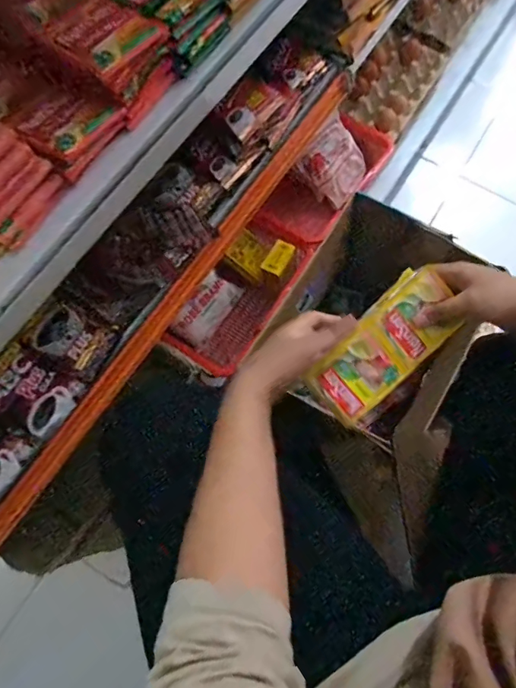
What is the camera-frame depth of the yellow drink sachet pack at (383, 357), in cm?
44.4
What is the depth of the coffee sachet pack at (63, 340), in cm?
52.4
